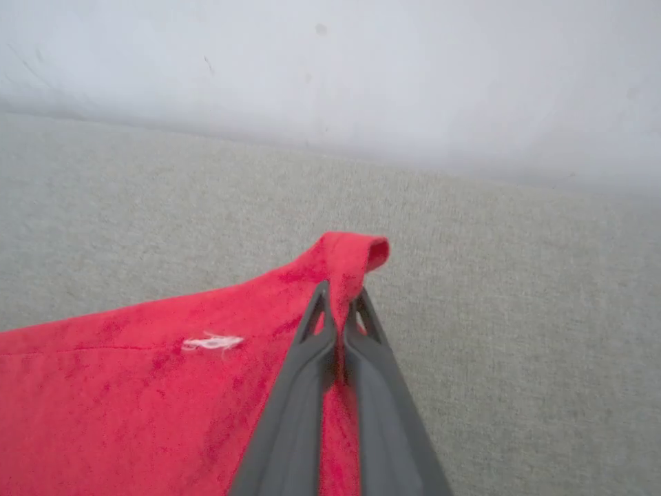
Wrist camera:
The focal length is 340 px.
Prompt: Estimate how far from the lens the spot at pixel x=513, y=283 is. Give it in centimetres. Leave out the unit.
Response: 20.1

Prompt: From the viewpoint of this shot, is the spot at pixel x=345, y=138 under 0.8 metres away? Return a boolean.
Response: True

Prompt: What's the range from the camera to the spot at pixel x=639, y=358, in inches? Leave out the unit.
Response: 7.1

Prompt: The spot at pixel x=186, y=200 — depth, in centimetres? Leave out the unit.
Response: 23.5

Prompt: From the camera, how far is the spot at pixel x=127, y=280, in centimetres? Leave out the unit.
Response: 20.1

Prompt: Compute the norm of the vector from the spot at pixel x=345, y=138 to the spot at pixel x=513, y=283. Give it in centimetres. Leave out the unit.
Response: 24.5

